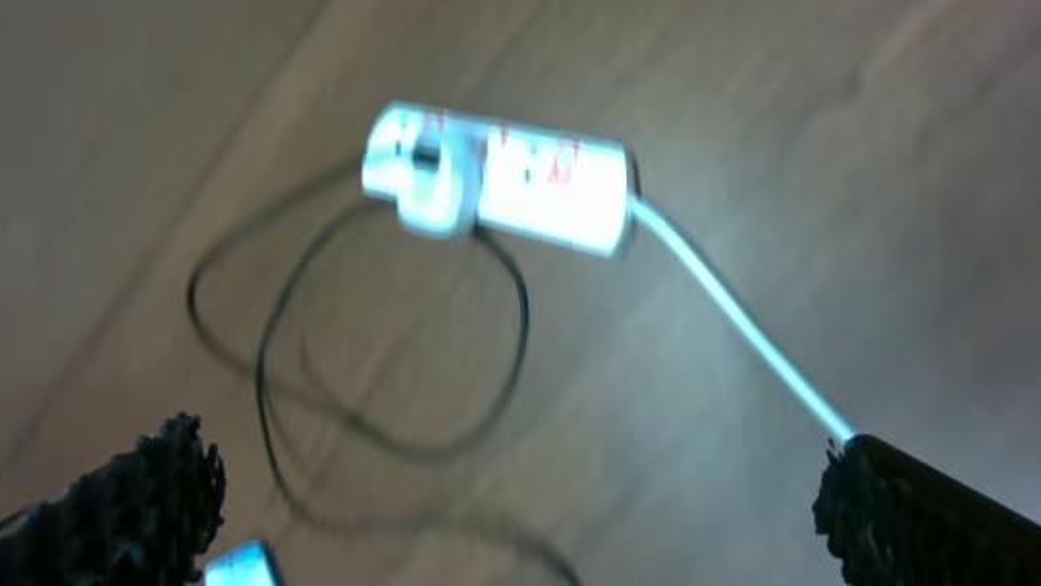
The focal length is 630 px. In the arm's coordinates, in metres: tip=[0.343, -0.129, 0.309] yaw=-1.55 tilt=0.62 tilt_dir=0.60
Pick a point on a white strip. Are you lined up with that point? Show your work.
White strip: pixel (646, 213)
Where the gripper would land if it went straight down: (723, 330)
Gap right in the picture ~ -0.045 m
Gap up in the picture ~ 0.074 m
Picture right, in the arm's axes = (cos(yaw), sin(yaw)) = (cos(-1.55), sin(-1.55)) = (0.021, -1.000)
Picture up, in the arm's axes = (-sin(yaw), cos(yaw)) = (1.000, 0.021)
Move = gap right * picture right + gap up * picture up = -0.045 * (0.021, -1.000) + 0.074 * (1.000, 0.021) = (0.073, 0.047) m
Target = tip + move = (0.343, -0.129) + (0.073, 0.047) = (0.416, -0.082) m
Distance to move = sqrt(0.073**2 + 0.047**2) = 0.087 m
Lined up (within 0.02 m)? 0.087 >= 0.02, so no
